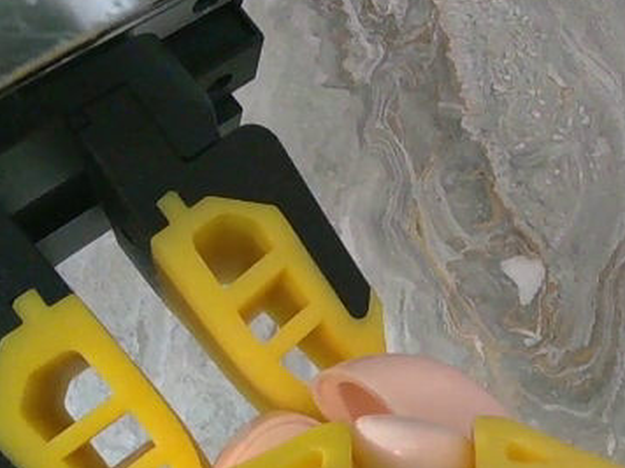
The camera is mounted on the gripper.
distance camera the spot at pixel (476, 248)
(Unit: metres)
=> 0.302 metres
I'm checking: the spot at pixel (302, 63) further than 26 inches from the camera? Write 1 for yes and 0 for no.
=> 0
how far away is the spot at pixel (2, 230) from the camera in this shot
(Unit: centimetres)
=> 10.3 centimetres
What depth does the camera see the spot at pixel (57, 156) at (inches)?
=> 4.4 inches
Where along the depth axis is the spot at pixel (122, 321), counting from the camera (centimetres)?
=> 31.1 centimetres
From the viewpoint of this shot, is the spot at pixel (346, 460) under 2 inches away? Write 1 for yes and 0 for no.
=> 0
